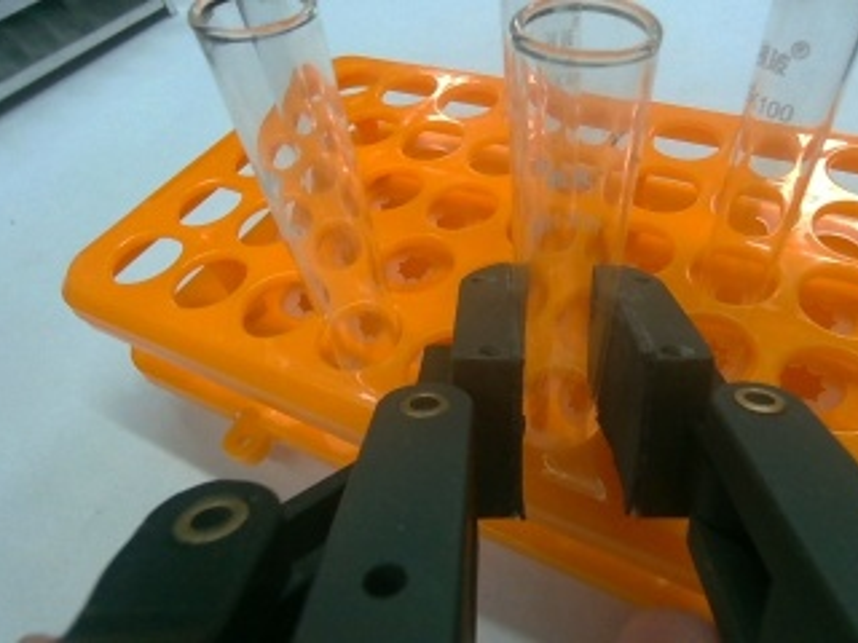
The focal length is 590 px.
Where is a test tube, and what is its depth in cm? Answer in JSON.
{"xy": [261, 36], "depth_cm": 6.9}
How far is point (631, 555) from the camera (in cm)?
8.5
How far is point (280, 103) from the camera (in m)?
0.076
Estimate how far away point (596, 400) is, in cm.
9.0
